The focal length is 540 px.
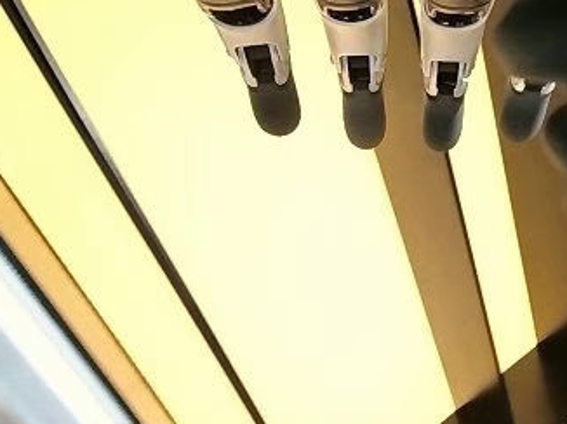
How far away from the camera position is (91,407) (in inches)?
9.90

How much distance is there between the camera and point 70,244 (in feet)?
1.05

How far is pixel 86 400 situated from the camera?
250mm

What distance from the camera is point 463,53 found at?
0.12 m

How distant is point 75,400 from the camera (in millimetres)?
237

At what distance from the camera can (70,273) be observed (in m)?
0.32

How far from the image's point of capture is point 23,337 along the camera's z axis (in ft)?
0.72
